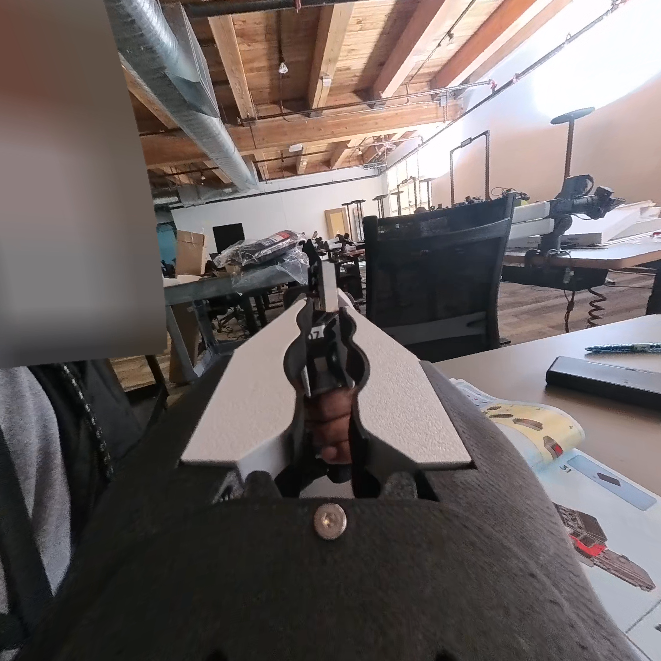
Is distance camera to the surface at column 363, row 12 smaller than 6ft?
no

In this image, which is closer: the surface at column 408, row 399 or the surface at column 286, row 86? Tell me briefly.
The surface at column 408, row 399.

As seen in the photo, which lies farther from the camera: the surface at column 612, row 57 or the surface at column 391, row 51? Tell me briefly.
That's the surface at column 391, row 51.

I need to know: is the surface at column 615, row 391 nearer the camera than the surface at column 467, row 660 is?
no

If you stretched a string from the surface at column 615, row 391 straight to the surface at column 612, row 57, how long would it be? Roughly is fine. Tell me briefly.
I'd say 16ft.

I'd like to know the distance between the surface at column 286, row 86 and the surface at column 391, row 51. Roughly is fine. Tell me briefly.
Best guess: 5ft.

The surface at column 363, row 12 is how far from the surface at column 467, row 660? Roughly is fine. Tell me briefly.
Approximately 16ft.

